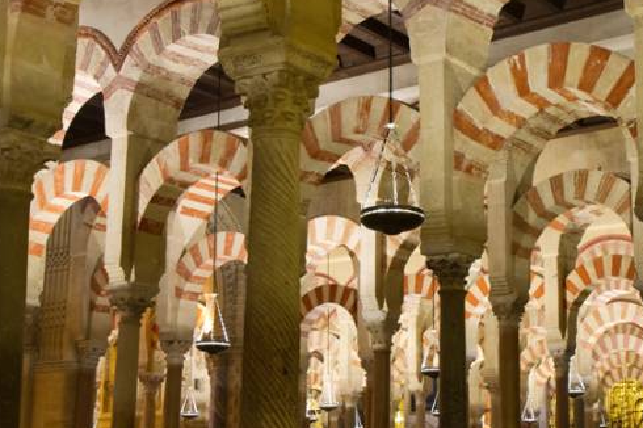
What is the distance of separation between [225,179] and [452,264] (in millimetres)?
4319

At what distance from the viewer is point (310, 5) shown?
525 cm

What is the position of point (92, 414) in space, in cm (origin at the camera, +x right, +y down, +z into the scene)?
(-283, 247, 1427)

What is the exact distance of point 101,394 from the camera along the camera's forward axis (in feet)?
64.7

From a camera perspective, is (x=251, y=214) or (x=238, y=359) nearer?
(x=251, y=214)

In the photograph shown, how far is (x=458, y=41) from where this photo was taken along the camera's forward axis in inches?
315

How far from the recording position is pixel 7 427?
18.9 ft

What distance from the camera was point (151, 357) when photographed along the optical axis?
18.0 metres

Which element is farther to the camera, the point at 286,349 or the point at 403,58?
the point at 403,58

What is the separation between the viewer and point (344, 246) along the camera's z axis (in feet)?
46.1

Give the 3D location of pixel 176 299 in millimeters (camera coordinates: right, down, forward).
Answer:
(-1589, 942, 12567)

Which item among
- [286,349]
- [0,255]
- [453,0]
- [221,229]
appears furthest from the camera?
[221,229]

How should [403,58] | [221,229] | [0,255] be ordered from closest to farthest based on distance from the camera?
[0,255]
[403,58]
[221,229]

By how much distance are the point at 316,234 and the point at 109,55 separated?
4733 mm

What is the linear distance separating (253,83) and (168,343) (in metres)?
7.70

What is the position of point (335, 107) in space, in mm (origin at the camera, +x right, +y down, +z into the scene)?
(125, -964, 10146)

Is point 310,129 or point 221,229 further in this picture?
point 221,229

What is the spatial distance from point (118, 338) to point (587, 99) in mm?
4259

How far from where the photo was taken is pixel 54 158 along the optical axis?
6088 mm

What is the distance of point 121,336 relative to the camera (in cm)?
957

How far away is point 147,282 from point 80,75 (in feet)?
6.46

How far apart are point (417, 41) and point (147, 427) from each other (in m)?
10.6

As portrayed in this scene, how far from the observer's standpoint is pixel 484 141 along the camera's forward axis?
8.25 meters
